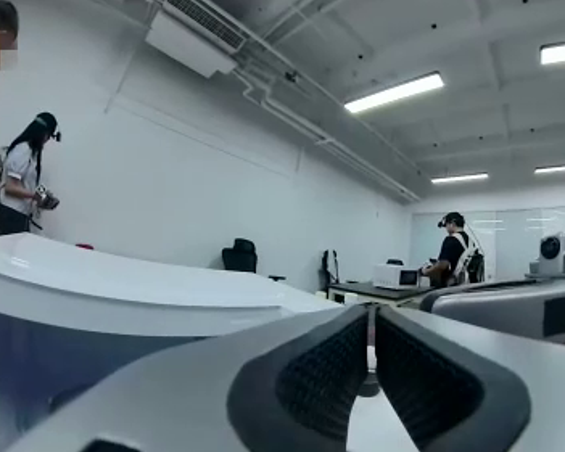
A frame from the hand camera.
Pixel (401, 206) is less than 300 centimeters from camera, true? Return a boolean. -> false
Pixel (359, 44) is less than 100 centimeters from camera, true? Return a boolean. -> false
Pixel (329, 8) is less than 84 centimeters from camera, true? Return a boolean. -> false
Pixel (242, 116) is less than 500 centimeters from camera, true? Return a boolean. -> true
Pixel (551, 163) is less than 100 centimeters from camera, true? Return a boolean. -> false
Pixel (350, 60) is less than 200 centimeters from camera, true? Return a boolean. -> false
